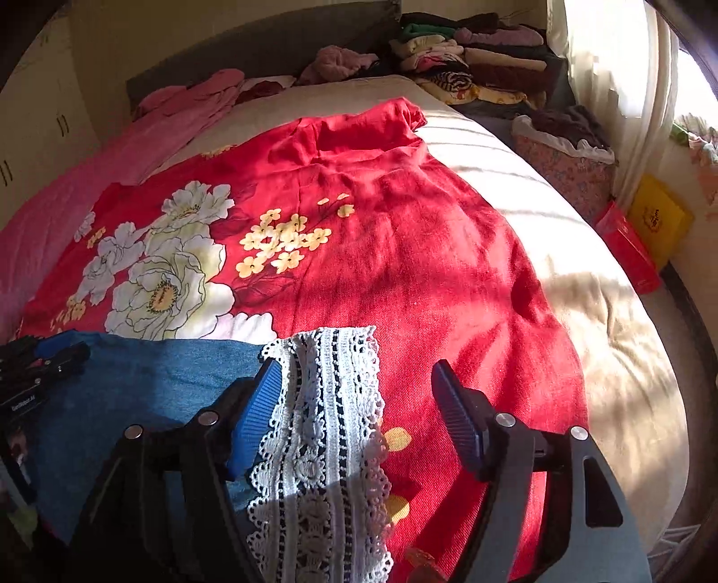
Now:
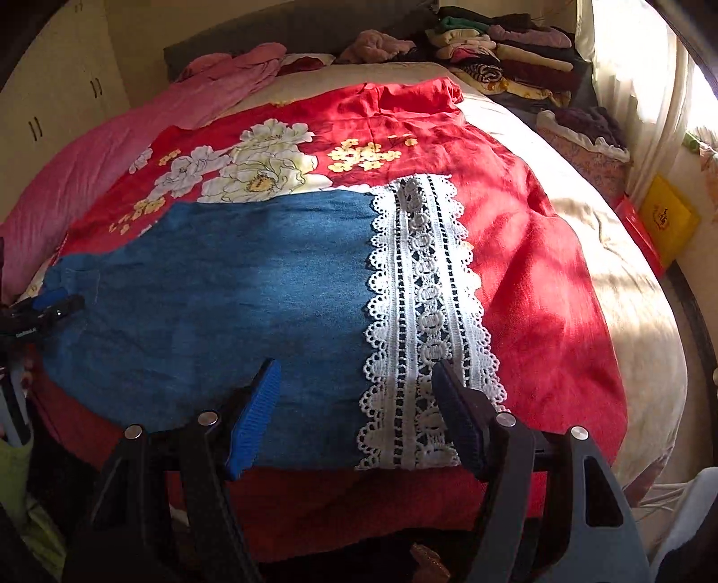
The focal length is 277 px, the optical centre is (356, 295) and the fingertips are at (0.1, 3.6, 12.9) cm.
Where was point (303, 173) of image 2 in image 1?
[206, 280]
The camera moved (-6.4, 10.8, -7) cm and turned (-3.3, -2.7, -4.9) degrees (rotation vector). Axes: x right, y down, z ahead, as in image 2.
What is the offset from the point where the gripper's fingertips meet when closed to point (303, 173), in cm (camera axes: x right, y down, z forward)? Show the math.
In image 1: (206, 280)
Lens distortion: too large to triangulate
Depth ~ 30.8 cm
Right of the camera ~ -6.5 cm
Down from the camera ~ -14.7 cm
Offset = (right, down, depth) - fingertips = (-6.5, -14.7, 30.8) - (0.1, 3.6, 12.9) = (-6.6, -18.3, 17.9) cm
Between the fingers? no
